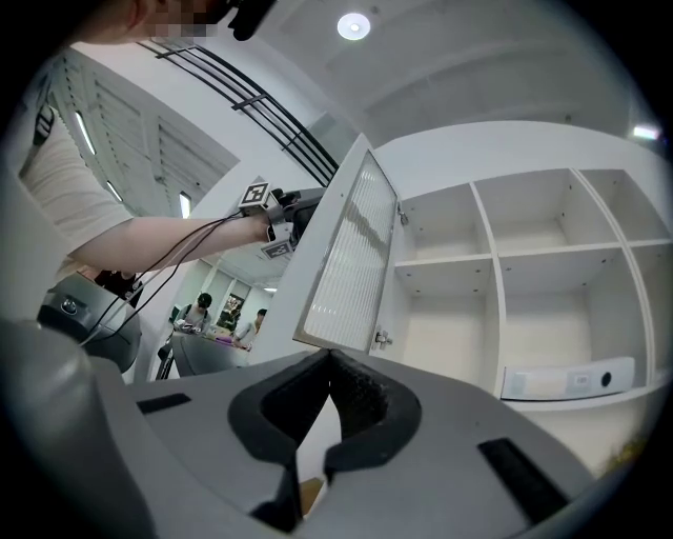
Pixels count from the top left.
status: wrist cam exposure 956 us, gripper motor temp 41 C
Operator: Tell me the distance from the camera to the point at (x=410, y=236).
Robot: Measured from the camera, the point at (x=410, y=236) is 65.2 cm away.
Operator: Depth reading at the point at (x=226, y=340)?
Robot: From the lens, the point at (x=226, y=340) is about 90.6 cm away.
Operator: the cabinet door seen at (x=348, y=258) further from lens than the point at (x=216, y=203)
Answer yes or no.
Robot: No
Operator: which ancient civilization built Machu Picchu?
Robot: the Inca
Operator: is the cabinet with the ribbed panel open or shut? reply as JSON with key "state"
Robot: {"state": "open"}
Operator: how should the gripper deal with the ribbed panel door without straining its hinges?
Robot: Hold it by the frame edge and swing it gently along its hinge arc.
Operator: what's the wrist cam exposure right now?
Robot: 956 us
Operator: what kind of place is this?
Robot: an indoor workspace with white shelving
